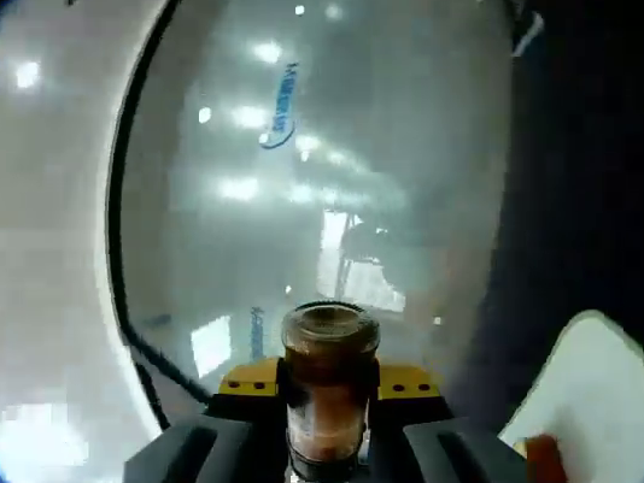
distance from camera to point [229, 388] ... 75 mm
camera depth of point [251, 393] ... 74 mm
point [345, 400] depth (from camera) ... 83 mm
point [388, 377] depth (from camera) ... 81 mm
measured depth of point [351, 422] ... 84 mm
point [298, 363] camera range ... 82 mm
